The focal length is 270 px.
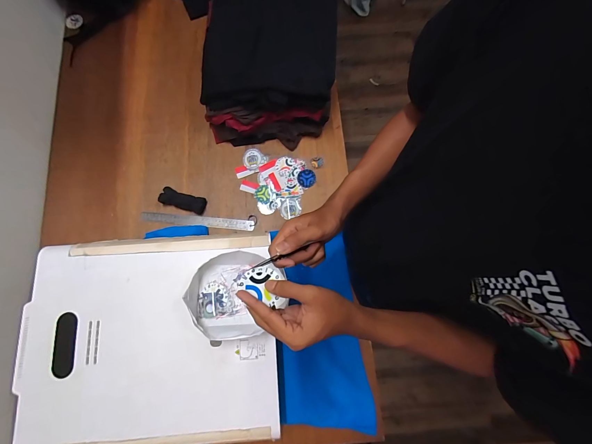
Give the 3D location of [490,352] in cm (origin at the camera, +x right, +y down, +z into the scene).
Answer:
(25.0, 16.9, 34.6)

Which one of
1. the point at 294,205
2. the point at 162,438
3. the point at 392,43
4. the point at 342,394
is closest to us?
the point at 162,438

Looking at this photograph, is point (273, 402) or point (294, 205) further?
point (294, 205)

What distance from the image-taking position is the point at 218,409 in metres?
0.522

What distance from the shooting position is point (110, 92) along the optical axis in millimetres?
837

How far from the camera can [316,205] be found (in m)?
0.783

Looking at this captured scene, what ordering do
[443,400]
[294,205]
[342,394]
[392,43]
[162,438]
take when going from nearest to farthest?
1. [162,438]
2. [342,394]
3. [294,205]
4. [443,400]
5. [392,43]

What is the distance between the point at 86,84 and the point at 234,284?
2.704ft

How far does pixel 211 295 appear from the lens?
1.788 feet

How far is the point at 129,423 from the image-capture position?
20.31 inches

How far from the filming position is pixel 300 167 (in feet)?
2.618

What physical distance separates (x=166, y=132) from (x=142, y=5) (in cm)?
50.8

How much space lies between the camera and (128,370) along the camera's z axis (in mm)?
540

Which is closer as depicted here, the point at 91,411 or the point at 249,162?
the point at 91,411

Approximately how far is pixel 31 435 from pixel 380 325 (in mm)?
685

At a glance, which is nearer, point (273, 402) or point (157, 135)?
point (273, 402)

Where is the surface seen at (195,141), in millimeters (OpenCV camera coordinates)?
(-303, -242, 813)

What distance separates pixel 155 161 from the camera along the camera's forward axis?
0.807 m

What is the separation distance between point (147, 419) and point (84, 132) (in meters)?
0.831

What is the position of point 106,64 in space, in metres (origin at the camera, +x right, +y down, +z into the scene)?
(-0.598, -0.497, 0.845)

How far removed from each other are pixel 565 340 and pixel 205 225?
72.9 cm

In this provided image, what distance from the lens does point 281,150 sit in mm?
808

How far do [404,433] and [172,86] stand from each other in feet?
5.960
